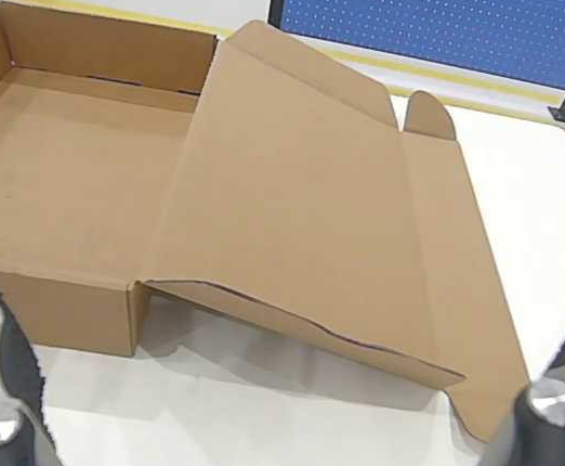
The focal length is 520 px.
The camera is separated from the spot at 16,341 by 4.0 in.
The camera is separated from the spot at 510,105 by 99.3 in.
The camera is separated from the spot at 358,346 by 10.5 in.
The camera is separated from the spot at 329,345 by 11.0 in.
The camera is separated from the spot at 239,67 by 18.6 in.
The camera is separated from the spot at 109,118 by 19.1 in.
